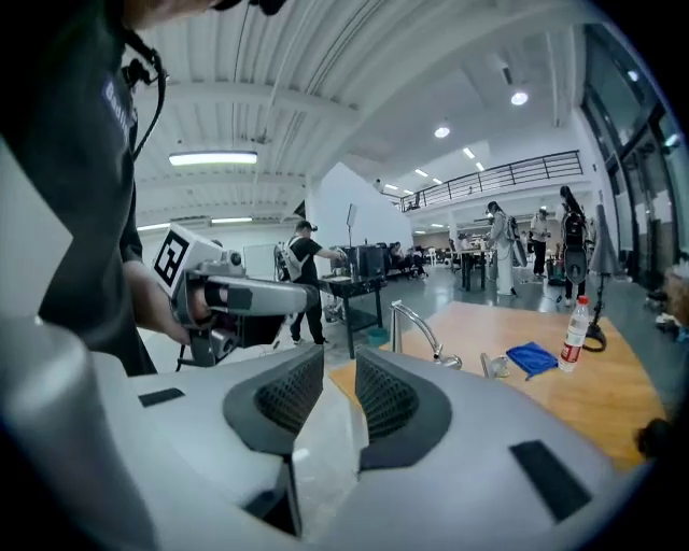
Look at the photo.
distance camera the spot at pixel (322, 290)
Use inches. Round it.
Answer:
87 in
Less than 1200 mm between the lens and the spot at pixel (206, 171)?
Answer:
No
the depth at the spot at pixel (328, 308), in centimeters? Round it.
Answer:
244 cm
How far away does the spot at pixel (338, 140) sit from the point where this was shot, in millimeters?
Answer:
1827 mm
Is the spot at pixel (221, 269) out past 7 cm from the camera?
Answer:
Yes
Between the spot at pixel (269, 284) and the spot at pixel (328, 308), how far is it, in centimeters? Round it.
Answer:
237 cm
